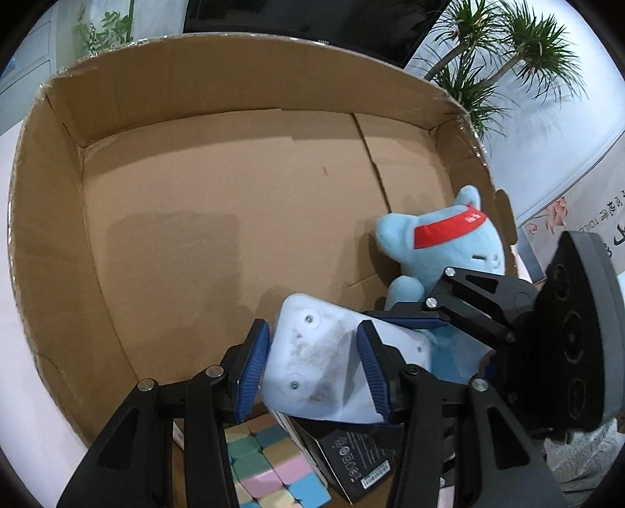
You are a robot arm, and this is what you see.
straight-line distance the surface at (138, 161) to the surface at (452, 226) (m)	0.218
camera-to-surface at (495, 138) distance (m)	1.116
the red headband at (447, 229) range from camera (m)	0.151
